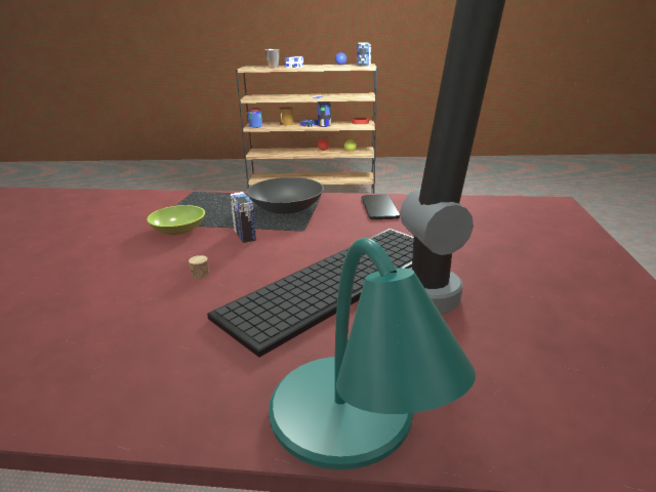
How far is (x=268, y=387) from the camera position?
23.32 inches

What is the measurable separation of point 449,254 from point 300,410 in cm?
32.6

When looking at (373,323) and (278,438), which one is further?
(278,438)

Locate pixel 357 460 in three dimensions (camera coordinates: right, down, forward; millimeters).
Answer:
(29, 215, 476)

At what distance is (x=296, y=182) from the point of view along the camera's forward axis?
3.935 ft

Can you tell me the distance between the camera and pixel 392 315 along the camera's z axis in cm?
36.4

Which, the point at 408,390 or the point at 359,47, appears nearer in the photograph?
the point at 408,390

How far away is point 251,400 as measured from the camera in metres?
0.574

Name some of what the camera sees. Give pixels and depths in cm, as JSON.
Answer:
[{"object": "keyboard", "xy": [301, 297], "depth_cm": 74.8}, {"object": "bowl", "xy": [176, 218], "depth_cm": 107.0}, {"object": "box", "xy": [243, 216], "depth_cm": 94.9}]

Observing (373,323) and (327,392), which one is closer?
(373,323)

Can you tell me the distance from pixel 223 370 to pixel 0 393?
27.5cm

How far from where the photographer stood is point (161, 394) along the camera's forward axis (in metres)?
0.587

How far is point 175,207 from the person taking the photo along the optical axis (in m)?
1.074

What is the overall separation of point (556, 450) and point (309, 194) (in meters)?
0.808

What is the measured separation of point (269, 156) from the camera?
9.387 ft

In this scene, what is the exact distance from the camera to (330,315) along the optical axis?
724 millimetres

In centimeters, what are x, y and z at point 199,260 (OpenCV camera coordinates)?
(-22.7, 2.6, 84.1)

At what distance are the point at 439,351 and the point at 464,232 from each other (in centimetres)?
35.2
